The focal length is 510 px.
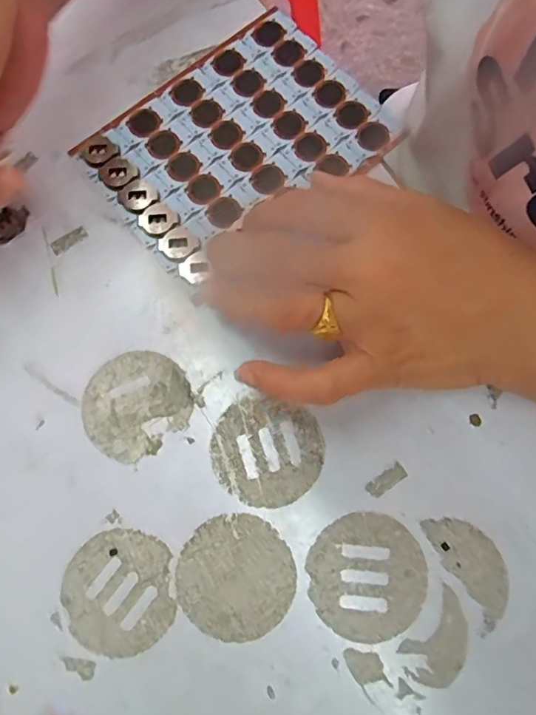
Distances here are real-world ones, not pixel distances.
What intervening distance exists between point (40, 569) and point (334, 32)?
4.482 feet

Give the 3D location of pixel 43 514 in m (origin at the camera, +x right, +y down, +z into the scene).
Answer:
(-0.107, 0.076, 0.252)

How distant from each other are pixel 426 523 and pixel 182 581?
0.116 meters

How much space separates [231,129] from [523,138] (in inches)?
6.01

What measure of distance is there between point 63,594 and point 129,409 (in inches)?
3.53

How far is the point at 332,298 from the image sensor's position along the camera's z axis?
215 mm

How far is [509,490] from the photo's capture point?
0.776ft

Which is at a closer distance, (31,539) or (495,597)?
(495,597)

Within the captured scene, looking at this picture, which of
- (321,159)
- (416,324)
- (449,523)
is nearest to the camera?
(416,324)

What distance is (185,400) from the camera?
0.847 feet

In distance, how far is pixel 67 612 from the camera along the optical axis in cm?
24.0

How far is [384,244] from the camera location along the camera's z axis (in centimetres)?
21.0

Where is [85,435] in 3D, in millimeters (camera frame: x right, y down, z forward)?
(-89, 39, 257)

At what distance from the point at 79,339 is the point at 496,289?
0.203 metres

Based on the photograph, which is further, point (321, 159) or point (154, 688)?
point (321, 159)

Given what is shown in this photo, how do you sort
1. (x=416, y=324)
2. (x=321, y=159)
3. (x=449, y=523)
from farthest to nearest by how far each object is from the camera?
(x=321, y=159) → (x=449, y=523) → (x=416, y=324)

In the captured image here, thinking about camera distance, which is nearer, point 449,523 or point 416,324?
point 416,324

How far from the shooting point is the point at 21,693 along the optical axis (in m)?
0.233

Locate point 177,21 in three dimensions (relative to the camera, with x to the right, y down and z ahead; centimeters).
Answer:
(-5.4, -20.1, 31.1)

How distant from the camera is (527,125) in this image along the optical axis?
0.210 meters

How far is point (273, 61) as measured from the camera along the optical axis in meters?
0.297

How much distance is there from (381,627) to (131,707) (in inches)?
4.57

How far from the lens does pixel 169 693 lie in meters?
0.229
